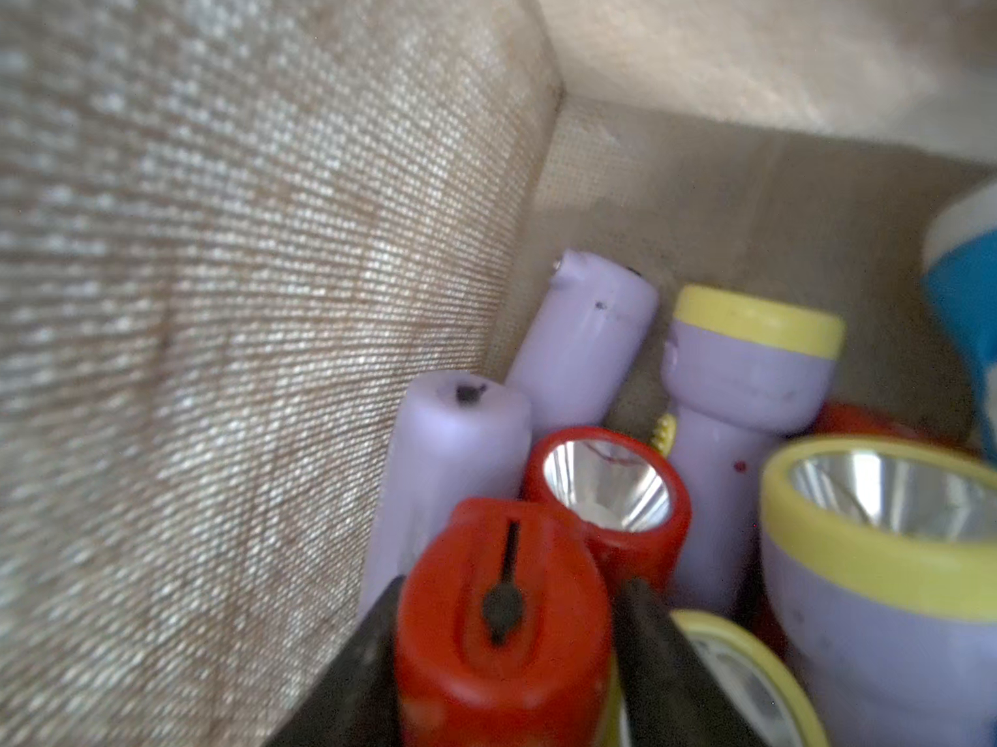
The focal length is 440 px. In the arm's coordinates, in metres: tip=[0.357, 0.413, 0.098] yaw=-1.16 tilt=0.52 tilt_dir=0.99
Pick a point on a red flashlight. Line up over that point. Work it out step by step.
Red flashlight: at (500, 646)
Where the gripper would land: (526, 602)
Error right in the picture ≈ 0.004 m
Error up in the picture ≈ 0.008 m (measured in the arm's xy plane; from this camera angle, the point appears below the landing spot)
Picture right, in the arm's axes = (cos(yaw), sin(yaw)) = (cos(-1.16), sin(-1.16)) = (0.399, -0.917)
Picture up, in the arm's axes = (-sin(yaw), cos(yaw)) = (0.917, 0.399)
Move = error right × picture right + error up × picture up = 0.004 × (0.399, -0.917) + 0.008 × (0.917, 0.399) = (0.009, 0.000) m
Target = tip + move = (0.357, 0.413) + (0.009, 0.000) = (0.366, 0.413) m
Distance to move = √(0.009² + 0.000²) = 0.009 m
Lined up before moving (within 0.02 m)? 0.009 < 0.02, so yes
